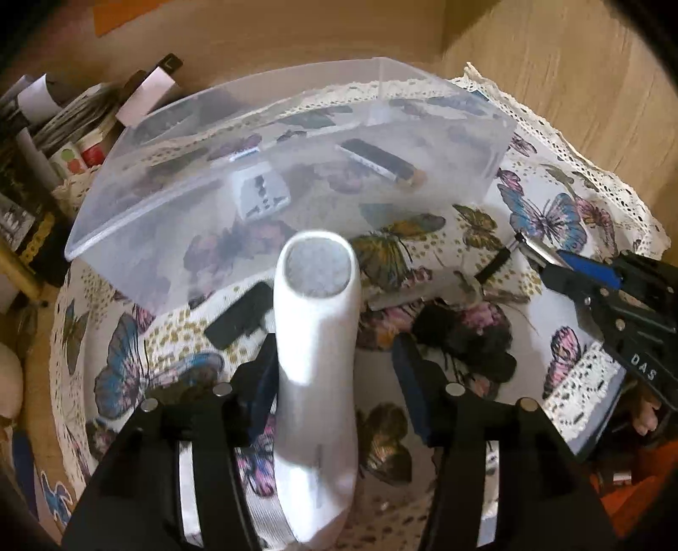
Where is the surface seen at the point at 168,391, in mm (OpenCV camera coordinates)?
(-80, 55, 93)

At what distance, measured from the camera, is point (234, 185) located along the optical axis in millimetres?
89

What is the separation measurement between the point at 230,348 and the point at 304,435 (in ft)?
0.206

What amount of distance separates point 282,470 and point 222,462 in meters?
0.043

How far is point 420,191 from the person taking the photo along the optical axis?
14.6cm

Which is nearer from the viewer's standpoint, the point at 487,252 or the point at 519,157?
the point at 487,252

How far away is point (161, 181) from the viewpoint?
20.3 centimetres

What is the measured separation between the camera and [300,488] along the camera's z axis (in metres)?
0.072

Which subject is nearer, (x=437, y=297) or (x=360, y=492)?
(x=360, y=492)

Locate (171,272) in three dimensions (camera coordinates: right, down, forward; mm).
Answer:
(-84, -1, 111)

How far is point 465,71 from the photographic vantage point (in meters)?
0.289

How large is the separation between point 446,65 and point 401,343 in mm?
494

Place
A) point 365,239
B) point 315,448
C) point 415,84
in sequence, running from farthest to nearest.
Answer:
point 415,84, point 365,239, point 315,448

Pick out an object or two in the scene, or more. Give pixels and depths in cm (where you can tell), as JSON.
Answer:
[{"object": "black USB stick", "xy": [240, 314], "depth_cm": 12.9}, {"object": "clear plastic bin", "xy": [288, 170]}, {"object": "white plug adapter", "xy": [261, 193], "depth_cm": 10.0}, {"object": "black lighter", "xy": [382, 161], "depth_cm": 11.3}]

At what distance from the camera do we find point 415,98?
0.619 ft

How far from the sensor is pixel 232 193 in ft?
0.303

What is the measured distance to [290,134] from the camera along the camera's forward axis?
235 millimetres

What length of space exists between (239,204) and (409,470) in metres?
0.137
